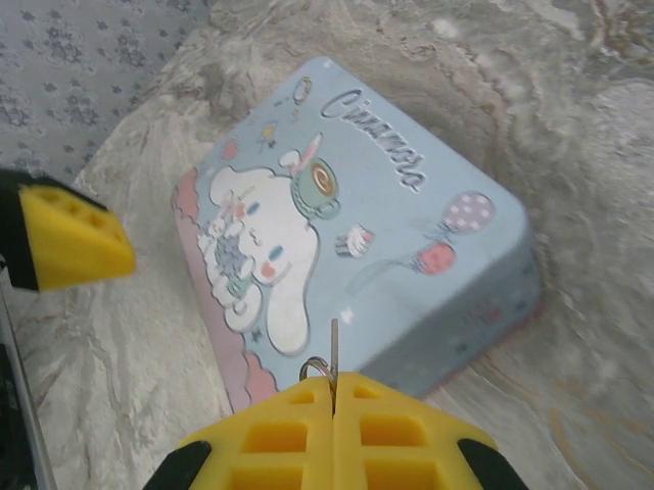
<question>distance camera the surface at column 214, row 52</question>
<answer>512 millimetres</answer>
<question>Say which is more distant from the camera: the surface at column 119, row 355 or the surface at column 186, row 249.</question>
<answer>the surface at column 119, row 355</answer>
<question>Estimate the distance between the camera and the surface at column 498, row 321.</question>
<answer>165 millimetres</answer>
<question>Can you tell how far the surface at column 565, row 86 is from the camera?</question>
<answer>228 millimetres</answer>
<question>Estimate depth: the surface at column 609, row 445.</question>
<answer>149 millimetres</answer>
